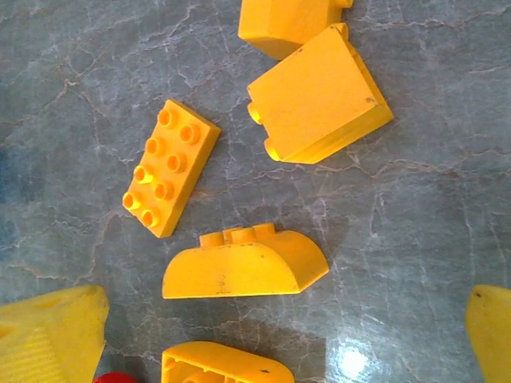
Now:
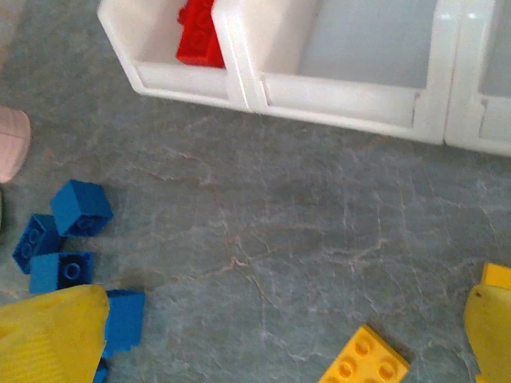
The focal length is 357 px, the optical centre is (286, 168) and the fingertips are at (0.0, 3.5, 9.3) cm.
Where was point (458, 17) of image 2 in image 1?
out of view
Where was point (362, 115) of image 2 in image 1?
out of view
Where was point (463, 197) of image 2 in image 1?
out of view
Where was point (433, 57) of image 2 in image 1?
out of view
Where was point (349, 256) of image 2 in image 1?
[162, 36]
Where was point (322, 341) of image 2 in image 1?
[145, 135]
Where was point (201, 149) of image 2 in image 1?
out of view
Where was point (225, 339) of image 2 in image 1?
[67, 166]
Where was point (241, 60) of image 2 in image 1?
out of view
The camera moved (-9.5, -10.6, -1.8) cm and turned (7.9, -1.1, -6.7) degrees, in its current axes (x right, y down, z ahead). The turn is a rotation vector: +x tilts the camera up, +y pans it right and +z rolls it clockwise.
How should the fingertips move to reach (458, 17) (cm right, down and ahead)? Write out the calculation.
In image 1: out of view, so can't triangulate
Depth by eye ≈ 14.1 cm
Right of the camera = (x - centre x) · depth / focal length = (458 - 286) · 14.1 / 357 = 6.8 cm
Down from the camera = (y - centre y) · depth / focal length = (17 - 168) · 14.1 / 357 = -6.0 cm
From the fingertips = (right, down, depth) - fingertips = (6.8, -6.0, 14.1) - (0.0, 3.5, 9.3) = (6.8, -9.5, 4.8) cm
If I closed now, would that point be between the fingertips? no
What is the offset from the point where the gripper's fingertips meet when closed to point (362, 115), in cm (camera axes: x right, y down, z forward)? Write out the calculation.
In image 1: out of view, so can't triangulate
Depth by eye ≈ 19.6 cm
Right of the camera = (x - centre x) · depth / focal length = (362 - 286) · 19.6 / 357 = 4.2 cm
Down from the camera = (y - centre y) · depth / focal length = (115 - 168) · 19.6 / 357 = -2.9 cm
From the fingertips = (right, down, depth) - fingertips = (4.2, -2.9, 19.6) - (0.0, 3.5, 9.3) = (4.2, -6.4, 10.3) cm
If I closed now, would that point be between the fingertips? no
